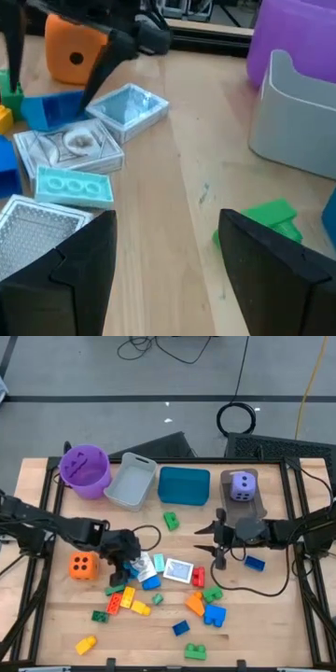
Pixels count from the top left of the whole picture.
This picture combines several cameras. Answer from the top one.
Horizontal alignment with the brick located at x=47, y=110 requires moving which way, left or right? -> left
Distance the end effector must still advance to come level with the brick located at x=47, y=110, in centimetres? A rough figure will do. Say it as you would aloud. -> twenty-one centimetres
